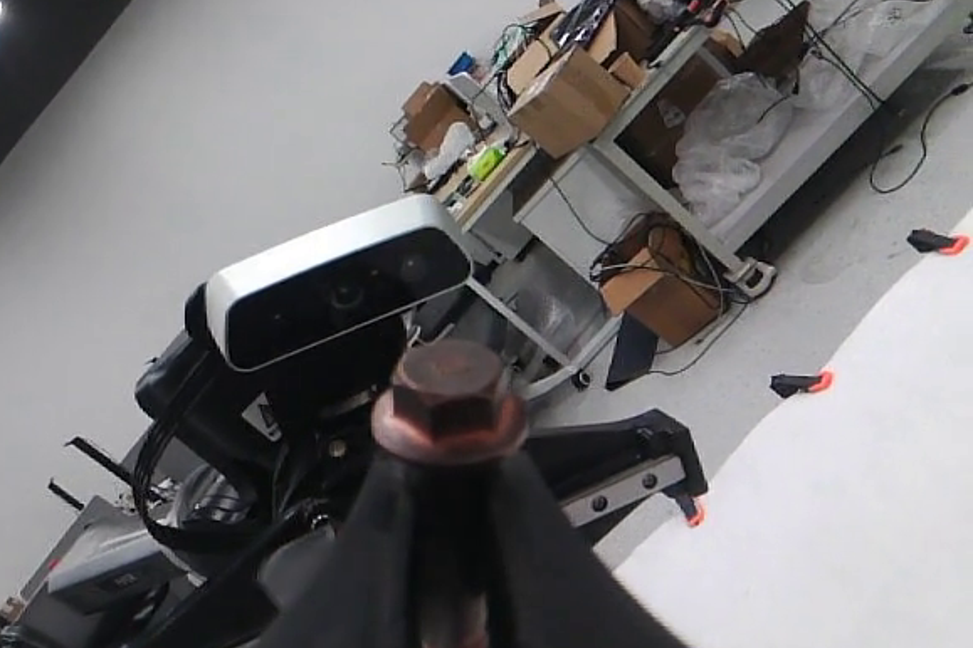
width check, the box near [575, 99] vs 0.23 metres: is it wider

yes

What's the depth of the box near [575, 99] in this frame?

2.37 metres or so.

